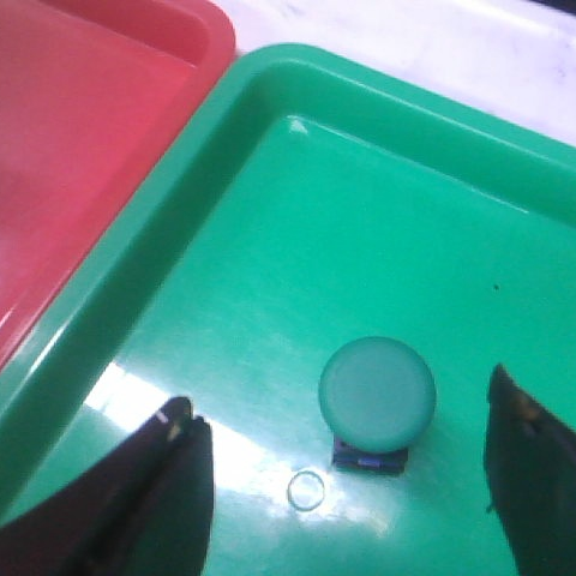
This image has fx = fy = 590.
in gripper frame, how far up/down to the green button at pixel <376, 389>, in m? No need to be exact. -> Down 0.03 metres.
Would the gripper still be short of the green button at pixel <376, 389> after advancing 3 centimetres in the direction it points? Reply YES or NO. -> YES.
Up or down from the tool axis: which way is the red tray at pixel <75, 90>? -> Up.
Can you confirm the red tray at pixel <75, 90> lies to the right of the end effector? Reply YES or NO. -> NO.
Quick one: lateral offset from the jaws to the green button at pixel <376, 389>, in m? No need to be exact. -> Right 0.01 metres.
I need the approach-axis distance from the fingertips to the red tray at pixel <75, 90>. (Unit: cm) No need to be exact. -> 25 centimetres.
